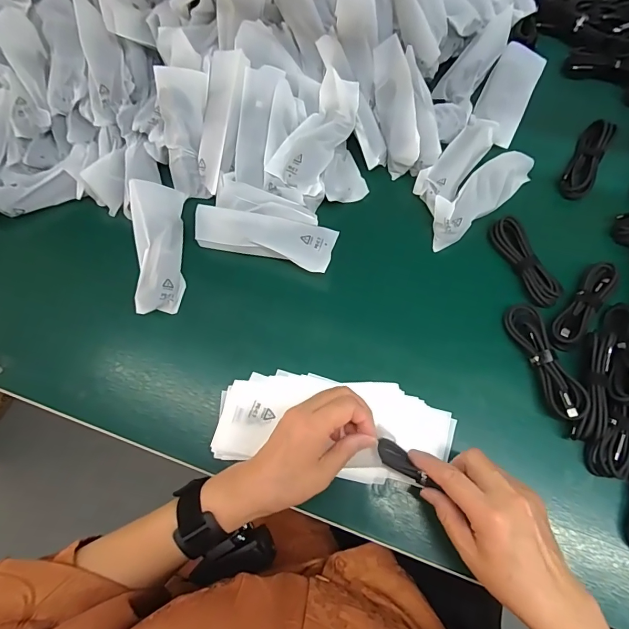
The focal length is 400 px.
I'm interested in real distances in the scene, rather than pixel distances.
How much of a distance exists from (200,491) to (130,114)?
17.05 inches

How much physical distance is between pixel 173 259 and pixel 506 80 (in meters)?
0.481

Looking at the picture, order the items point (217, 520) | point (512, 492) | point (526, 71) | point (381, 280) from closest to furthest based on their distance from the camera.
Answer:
point (512, 492), point (217, 520), point (381, 280), point (526, 71)

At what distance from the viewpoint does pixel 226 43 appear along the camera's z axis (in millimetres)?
501

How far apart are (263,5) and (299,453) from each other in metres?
0.530

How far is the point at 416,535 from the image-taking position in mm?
360

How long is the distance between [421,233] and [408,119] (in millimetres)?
133

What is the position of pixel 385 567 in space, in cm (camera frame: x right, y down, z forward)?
(7.0, 24.9, 37.7)

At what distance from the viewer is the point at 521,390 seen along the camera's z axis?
1.306 feet

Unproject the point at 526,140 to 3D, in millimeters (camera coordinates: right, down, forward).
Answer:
(283, -231, 519)

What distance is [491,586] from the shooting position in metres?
0.275

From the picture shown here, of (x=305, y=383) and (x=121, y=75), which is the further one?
(x=121, y=75)

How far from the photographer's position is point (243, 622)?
9.57 inches

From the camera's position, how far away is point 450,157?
0.474 metres

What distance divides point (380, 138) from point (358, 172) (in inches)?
1.82

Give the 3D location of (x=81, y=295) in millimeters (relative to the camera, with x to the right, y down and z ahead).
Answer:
(-307, -24, 553)

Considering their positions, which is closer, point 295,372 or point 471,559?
point 471,559

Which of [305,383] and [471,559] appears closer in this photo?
[471,559]

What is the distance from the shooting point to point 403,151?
475 mm

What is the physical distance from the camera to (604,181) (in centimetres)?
48.6

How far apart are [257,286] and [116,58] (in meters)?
0.330

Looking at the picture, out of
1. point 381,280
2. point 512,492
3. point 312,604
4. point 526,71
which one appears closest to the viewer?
point 312,604

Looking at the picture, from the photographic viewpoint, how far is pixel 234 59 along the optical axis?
0.458 meters
